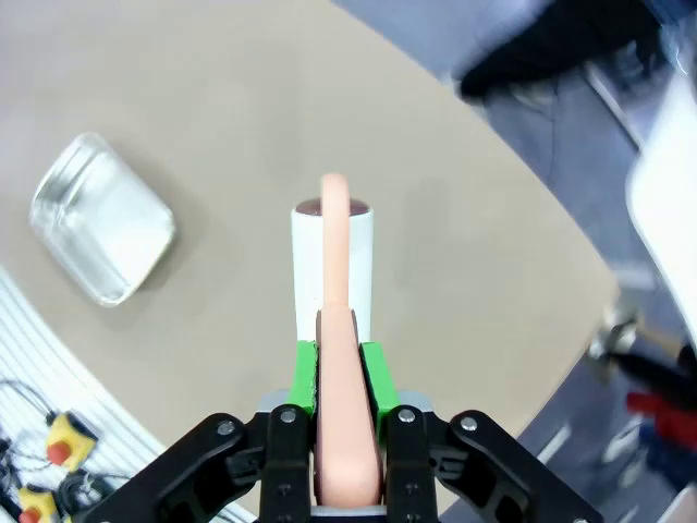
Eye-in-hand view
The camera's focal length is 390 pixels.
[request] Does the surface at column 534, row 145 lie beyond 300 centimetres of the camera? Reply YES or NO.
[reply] NO
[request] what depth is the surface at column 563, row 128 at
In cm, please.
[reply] about 139 centimetres
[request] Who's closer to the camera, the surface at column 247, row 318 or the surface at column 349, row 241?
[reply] the surface at column 349, row 241
